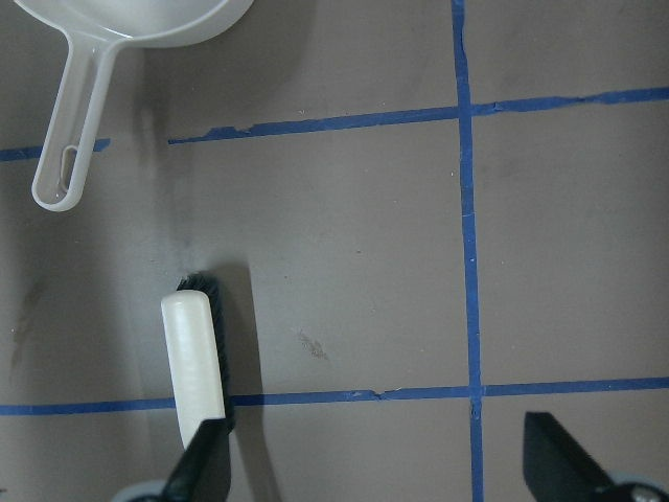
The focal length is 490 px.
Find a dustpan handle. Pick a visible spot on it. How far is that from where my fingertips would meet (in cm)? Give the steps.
Where the fingertips would meet: pixel (372, 426), depth: about 16.0 cm
Dustpan handle: pixel (61, 173), depth: about 34.8 cm
Forward = object depth - fingertip depth = 34.8 - 16.0 = 18.8 cm
Right of the fingertips: about -21.0 cm
Down from the fingertips: about -11.4 cm
Straight-line distance = sqrt(forward^2 + right^2 + down^2) = sqrt(18.8^2 + (-21.0)^2 + (-11.4)^2) = 30.4 cm
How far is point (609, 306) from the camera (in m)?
0.407
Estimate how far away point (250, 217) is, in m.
0.419
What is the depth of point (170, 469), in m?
0.458
